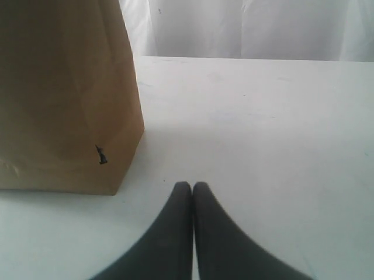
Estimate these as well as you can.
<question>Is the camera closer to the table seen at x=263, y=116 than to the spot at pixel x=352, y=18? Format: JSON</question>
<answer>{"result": true}</answer>
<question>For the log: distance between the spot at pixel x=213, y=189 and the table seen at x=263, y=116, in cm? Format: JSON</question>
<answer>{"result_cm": 19.9}</answer>
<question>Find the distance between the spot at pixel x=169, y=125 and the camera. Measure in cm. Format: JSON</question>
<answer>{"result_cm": 47.4}</answer>
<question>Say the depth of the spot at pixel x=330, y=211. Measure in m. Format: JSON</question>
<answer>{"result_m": 0.321}</answer>
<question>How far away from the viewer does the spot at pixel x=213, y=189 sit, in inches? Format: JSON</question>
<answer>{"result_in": 13.7}</answer>
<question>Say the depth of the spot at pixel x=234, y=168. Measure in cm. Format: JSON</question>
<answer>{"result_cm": 38.2}</answer>
